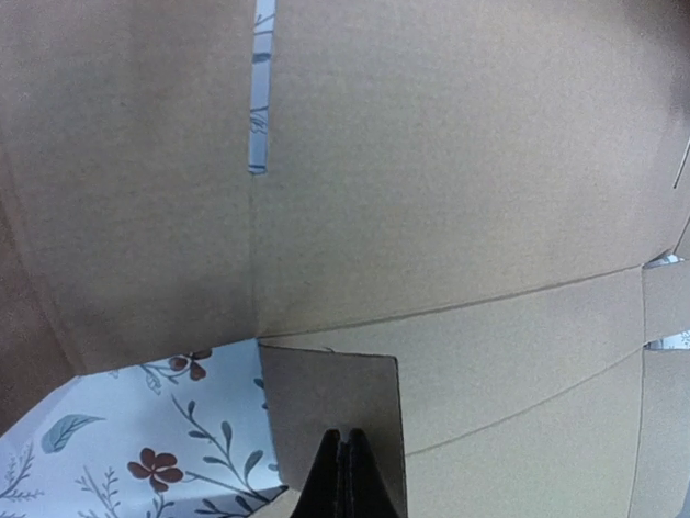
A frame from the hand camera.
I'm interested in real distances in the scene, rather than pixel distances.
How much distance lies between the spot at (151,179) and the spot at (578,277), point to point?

8 inches

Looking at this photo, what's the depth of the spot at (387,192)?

5 inches

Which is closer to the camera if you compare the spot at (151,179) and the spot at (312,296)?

the spot at (151,179)

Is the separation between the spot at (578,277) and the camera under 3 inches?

no

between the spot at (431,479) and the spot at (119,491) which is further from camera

the spot at (431,479)

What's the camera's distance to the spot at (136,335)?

4 inches

